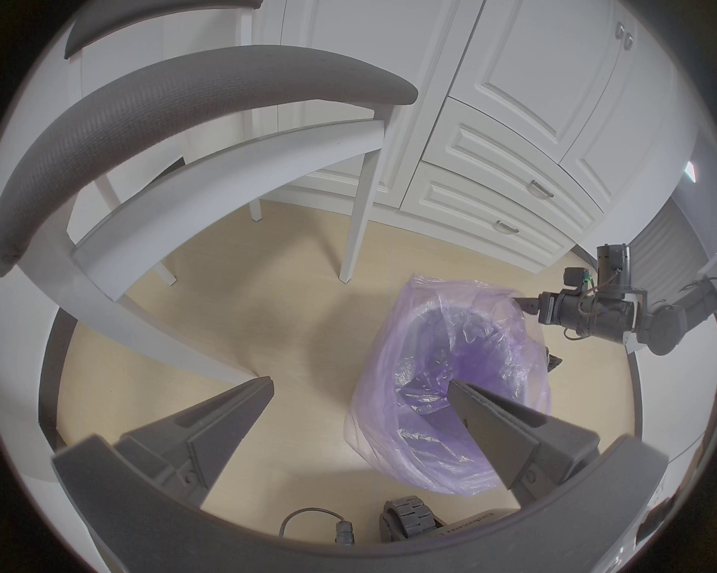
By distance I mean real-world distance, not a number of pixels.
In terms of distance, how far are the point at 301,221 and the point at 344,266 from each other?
275 mm

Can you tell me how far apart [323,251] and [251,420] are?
0.523m

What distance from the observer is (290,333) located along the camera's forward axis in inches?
16.52

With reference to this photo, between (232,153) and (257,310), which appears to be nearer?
(232,153)

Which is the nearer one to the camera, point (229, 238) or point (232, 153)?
point (232, 153)

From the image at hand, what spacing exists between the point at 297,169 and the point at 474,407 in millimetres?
194

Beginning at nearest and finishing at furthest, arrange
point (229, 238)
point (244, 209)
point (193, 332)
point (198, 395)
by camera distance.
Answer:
point (198, 395)
point (193, 332)
point (229, 238)
point (244, 209)

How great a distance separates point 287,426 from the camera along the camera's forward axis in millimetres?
317

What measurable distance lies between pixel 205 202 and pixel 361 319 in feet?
1.369

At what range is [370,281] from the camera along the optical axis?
0.540 metres

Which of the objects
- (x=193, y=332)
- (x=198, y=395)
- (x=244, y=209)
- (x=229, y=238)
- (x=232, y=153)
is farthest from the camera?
(x=244, y=209)

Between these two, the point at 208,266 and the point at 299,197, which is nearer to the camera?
the point at 208,266

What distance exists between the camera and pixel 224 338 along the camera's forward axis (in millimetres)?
378

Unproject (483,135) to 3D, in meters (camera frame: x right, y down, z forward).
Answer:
(0.318, -0.388, 0.355)

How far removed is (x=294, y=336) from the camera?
1.370ft

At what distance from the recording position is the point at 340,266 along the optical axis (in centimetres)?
54.5

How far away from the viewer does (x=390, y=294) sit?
0.530m

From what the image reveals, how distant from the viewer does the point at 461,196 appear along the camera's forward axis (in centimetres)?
52.7

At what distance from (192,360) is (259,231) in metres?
0.501

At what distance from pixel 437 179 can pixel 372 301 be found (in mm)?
403

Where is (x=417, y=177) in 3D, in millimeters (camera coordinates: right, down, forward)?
(172, -322, 502)

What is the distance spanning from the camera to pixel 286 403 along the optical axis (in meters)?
0.341

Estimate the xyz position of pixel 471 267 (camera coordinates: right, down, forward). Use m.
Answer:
(0.426, -0.075, 0.661)
